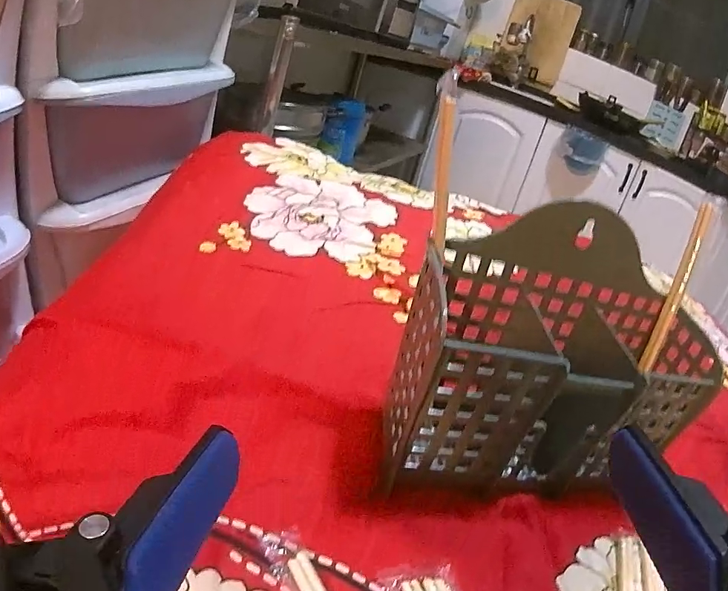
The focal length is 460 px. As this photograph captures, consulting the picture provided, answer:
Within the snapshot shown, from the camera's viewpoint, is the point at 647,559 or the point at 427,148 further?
the point at 427,148

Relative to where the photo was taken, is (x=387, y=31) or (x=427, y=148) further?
(x=427, y=148)

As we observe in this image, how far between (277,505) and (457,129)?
1.760 metres

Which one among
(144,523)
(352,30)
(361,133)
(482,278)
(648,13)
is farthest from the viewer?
(648,13)

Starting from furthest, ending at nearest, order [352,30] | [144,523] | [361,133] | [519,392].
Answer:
[361,133]
[352,30]
[519,392]
[144,523]

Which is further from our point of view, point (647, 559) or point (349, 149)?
point (349, 149)

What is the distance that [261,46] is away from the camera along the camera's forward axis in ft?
2.342

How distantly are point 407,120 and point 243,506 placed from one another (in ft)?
5.873

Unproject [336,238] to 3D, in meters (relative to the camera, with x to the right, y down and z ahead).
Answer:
(-0.028, -0.058, 0.462)

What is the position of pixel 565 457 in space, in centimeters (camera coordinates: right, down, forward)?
(11.4, 9.3, 23.3)

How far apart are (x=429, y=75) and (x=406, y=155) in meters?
0.393

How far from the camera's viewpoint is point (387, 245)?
474 millimetres

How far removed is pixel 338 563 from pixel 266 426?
0.092 metres

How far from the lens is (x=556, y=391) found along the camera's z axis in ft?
0.646

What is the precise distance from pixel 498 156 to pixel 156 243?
5.253 ft

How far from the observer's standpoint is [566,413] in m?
0.217

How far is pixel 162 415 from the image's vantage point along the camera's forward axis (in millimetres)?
241

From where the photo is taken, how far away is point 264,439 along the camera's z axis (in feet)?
0.812

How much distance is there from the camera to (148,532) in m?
0.070

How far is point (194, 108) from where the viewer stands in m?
0.633

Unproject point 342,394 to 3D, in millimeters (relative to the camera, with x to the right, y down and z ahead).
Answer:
(-14, 63, 291)

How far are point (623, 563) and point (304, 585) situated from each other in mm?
183

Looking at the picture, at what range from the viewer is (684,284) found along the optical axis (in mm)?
238
